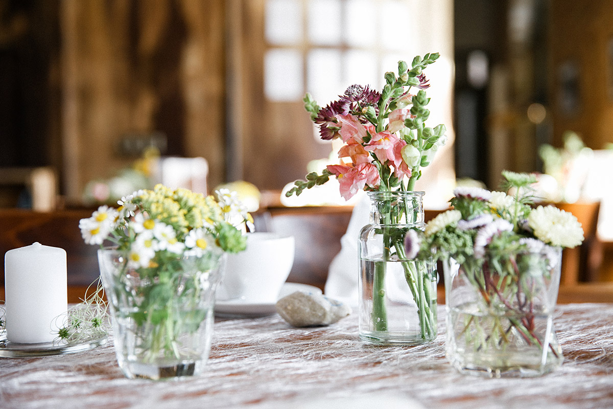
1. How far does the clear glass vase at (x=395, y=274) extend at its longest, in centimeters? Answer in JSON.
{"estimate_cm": 13.0}
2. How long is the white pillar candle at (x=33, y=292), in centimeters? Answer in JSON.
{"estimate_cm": 8.5}
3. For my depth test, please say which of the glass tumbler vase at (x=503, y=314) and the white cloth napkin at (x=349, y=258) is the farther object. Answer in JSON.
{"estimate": "white cloth napkin"}
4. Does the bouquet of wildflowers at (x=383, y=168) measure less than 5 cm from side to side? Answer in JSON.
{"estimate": false}
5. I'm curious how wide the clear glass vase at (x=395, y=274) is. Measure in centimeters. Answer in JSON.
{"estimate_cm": 6.6}
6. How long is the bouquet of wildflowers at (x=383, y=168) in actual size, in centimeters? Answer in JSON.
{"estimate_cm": 22.6}
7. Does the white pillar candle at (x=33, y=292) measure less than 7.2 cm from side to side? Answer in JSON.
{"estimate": true}
